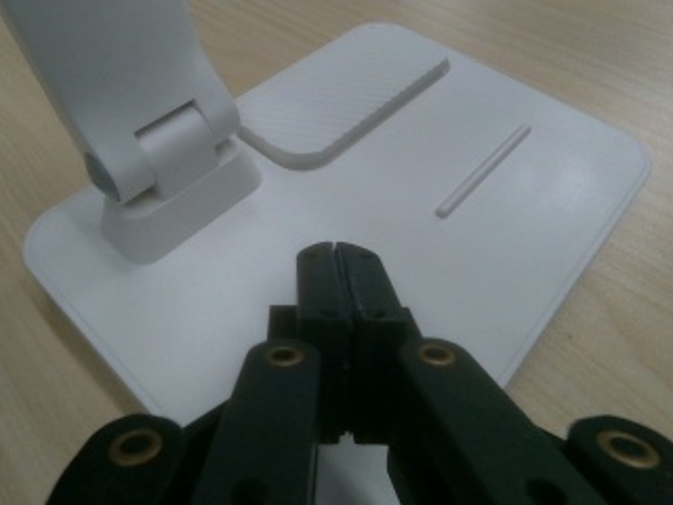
For this image, determine the depth of pixel (335, 325).
around 0.075 m

Please report the distance between the lens and pixel (562, 203).
around 0.144 m

I'm trying to figure out how much farther back pixel (333, 74) is than pixel (118, 182). Any idea?
around 0.068 m

I want to know how far pixel (118, 182) is from pixel (335, 325).
around 0.060 m

